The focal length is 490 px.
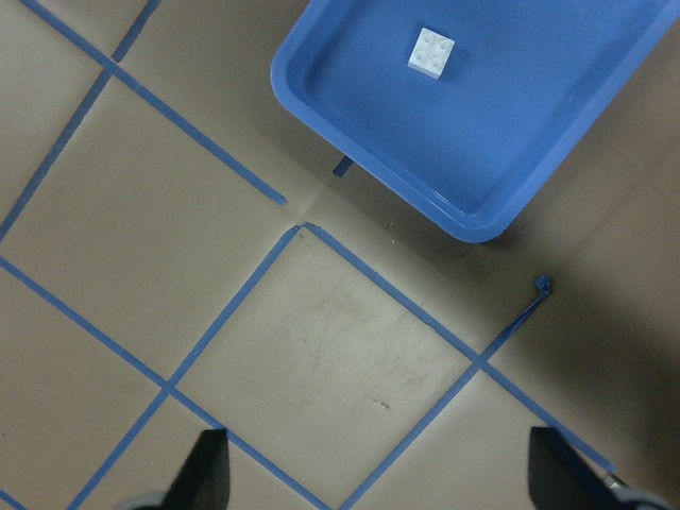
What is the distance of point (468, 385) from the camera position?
20.57 inches

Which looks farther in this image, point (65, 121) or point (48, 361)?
point (48, 361)

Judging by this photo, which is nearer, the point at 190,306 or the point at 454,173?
the point at 454,173

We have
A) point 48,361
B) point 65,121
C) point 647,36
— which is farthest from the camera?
point 48,361

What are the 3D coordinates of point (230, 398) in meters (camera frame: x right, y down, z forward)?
(-0.123, 0.156, 0.540)

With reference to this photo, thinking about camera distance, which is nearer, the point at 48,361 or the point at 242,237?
the point at 242,237

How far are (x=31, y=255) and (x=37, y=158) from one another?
0.103 meters

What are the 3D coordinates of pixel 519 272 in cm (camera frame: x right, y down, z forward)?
(17.8, 1.6, 49.9)

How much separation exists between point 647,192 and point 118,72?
20.96 inches

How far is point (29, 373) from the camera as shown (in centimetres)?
54.8

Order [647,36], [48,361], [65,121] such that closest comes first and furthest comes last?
[647,36]
[65,121]
[48,361]

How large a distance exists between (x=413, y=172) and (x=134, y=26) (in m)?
0.308

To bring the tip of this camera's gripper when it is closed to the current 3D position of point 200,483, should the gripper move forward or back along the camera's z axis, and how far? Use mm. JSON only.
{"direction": "back", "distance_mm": 44}

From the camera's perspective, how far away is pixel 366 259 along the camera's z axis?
1.660 feet

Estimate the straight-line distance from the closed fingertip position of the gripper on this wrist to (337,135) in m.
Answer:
0.340

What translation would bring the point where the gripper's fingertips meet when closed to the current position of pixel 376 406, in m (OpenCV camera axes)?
(0.024, 0.104, 0.372)

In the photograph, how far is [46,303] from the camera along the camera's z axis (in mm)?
533

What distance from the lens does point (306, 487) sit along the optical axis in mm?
553

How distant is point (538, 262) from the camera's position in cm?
49.6

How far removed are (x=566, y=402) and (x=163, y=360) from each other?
1.425ft

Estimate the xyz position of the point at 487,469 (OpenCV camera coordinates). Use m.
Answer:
(0.158, 0.232, 0.538)

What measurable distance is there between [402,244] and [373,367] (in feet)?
0.442

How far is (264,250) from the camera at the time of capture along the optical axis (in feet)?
1.673

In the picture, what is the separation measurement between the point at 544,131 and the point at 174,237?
383mm

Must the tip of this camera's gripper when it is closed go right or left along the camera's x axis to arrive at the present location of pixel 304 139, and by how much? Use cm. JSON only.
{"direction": "left", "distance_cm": 5.0}

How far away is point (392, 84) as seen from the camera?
47.4 cm

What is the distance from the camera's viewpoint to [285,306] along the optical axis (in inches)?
20.43
